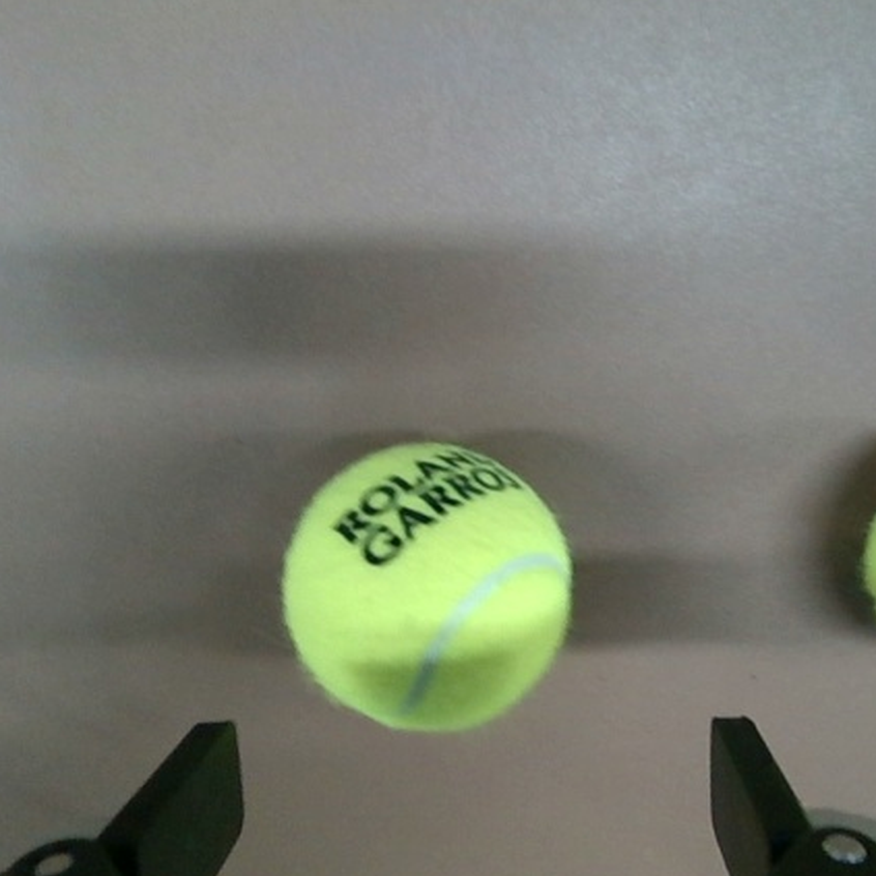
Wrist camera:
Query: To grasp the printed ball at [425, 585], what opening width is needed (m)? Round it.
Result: 0.07
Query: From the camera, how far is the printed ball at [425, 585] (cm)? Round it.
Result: 17
